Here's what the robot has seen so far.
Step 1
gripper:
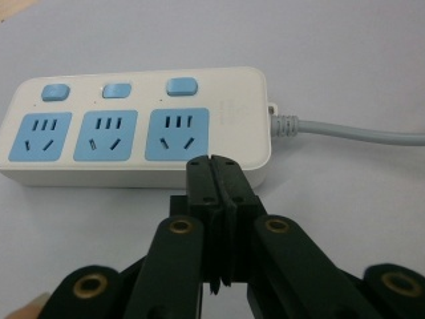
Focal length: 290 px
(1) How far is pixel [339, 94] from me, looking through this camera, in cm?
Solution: about 20 cm
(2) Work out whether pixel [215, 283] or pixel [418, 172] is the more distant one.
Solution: pixel [418, 172]
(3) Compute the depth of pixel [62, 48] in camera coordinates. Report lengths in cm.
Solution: about 24 cm
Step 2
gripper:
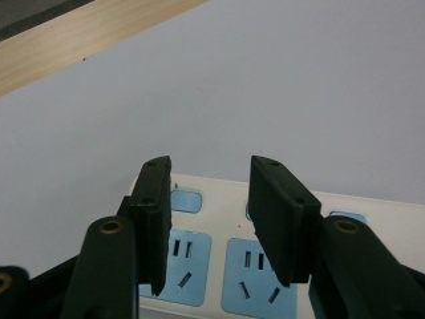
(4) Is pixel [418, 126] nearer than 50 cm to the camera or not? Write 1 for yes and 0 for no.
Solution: 1
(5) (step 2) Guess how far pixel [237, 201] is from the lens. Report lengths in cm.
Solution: about 16 cm
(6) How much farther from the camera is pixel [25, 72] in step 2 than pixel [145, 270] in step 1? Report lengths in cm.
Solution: 20 cm
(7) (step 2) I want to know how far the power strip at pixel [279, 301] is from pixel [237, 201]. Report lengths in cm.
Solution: about 5 cm
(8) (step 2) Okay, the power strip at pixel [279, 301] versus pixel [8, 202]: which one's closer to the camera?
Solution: the power strip at pixel [279, 301]
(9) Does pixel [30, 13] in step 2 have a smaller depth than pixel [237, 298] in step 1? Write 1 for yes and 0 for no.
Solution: 0
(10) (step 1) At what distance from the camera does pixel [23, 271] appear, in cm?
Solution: about 16 cm
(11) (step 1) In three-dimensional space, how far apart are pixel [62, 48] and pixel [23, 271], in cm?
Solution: about 19 cm
